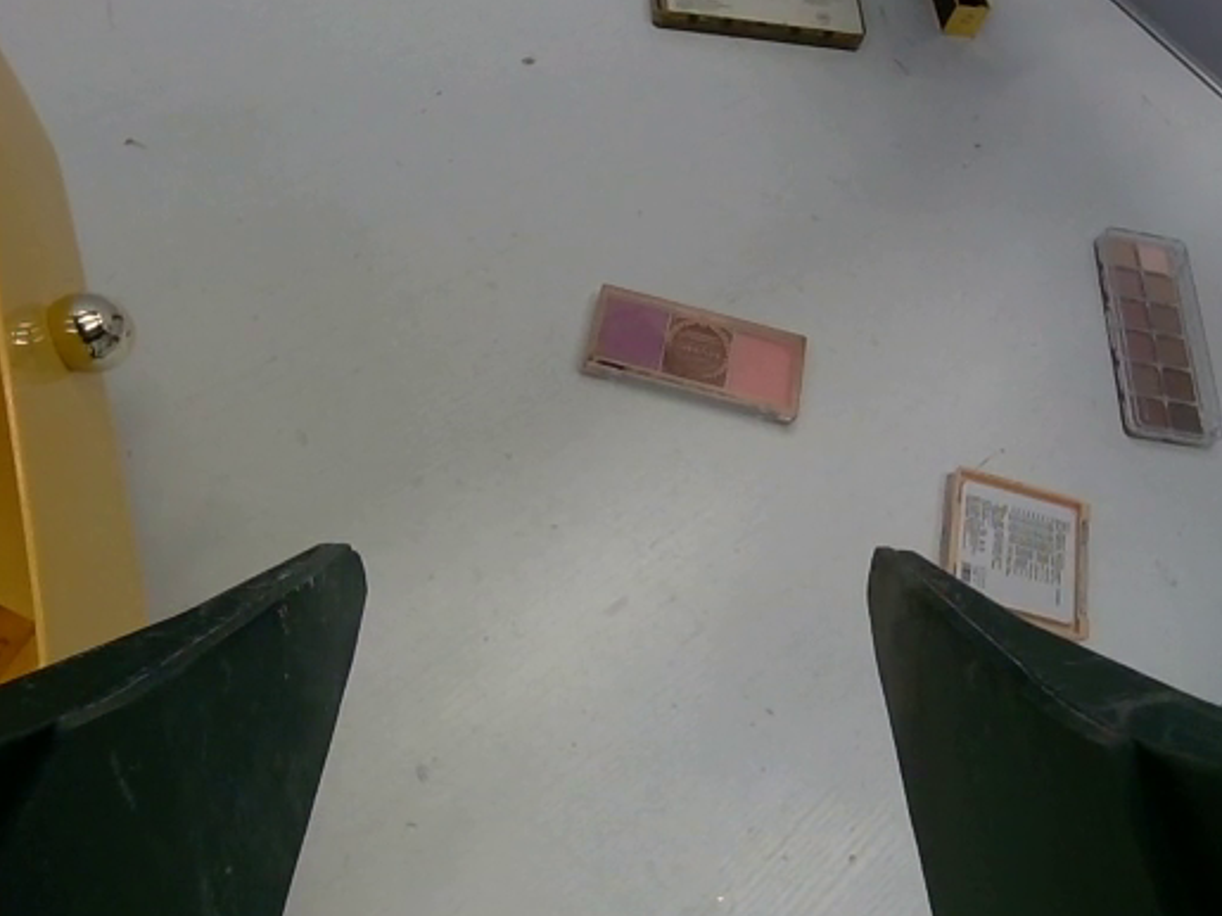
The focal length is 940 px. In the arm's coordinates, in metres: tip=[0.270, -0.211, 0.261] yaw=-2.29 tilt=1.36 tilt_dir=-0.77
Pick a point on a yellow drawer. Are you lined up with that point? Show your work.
Yellow drawer: pixel (41, 537)
Where the gripper would land, going straight down: (509, 784)
Offset right in the image ≈ -0.121 m
Offset up in the image ≈ 0.029 m
Image right, in the arm's axes = (cos(yaw), sin(yaw)) = (cos(-2.29), sin(-2.29)) = (-0.659, -0.752)
Image up, in the arm's axes = (-sin(yaw), cos(yaw)) = (0.752, -0.659)
Move = offset right * image right + offset up * image up = -0.121 * (-0.659, -0.752) + 0.029 * (0.752, -0.659) = (0.102, 0.072) m
Goal = tip + move = (0.270, -0.211) + (0.102, 0.072) = (0.372, -0.139) m
Distance to move = sqrt(0.102^2 + 0.072^2) = 0.125 m
Lined up (within 0.02 m)? 0.125 >= 0.02, so no
